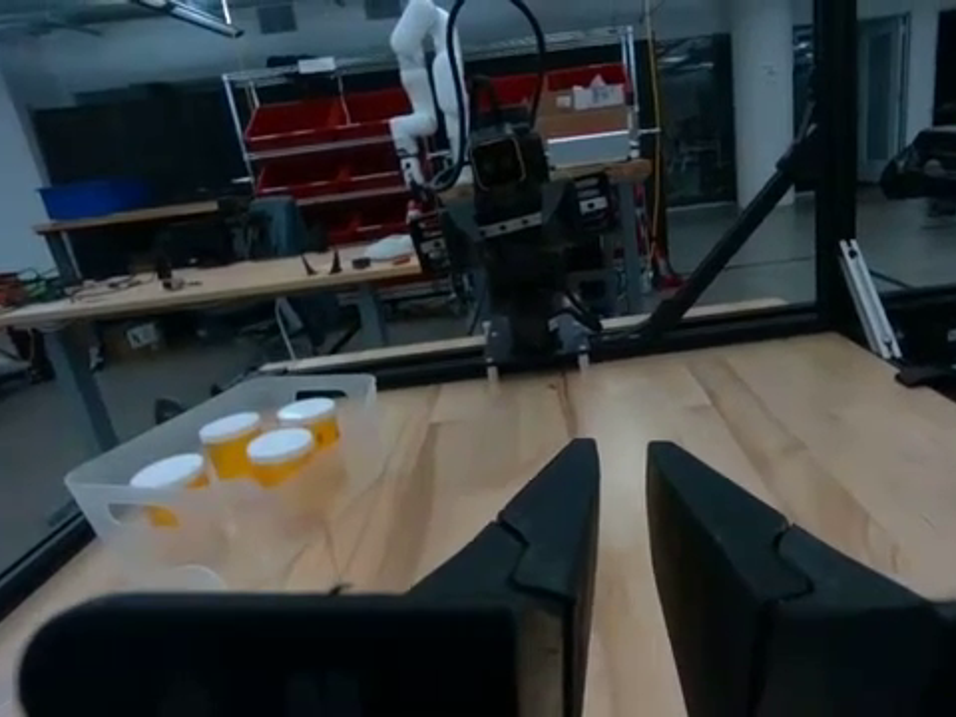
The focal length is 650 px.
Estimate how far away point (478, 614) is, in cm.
3.7
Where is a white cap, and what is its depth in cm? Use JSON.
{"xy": [279, 447], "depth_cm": 46.0}
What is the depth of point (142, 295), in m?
2.312
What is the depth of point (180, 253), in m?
3.241
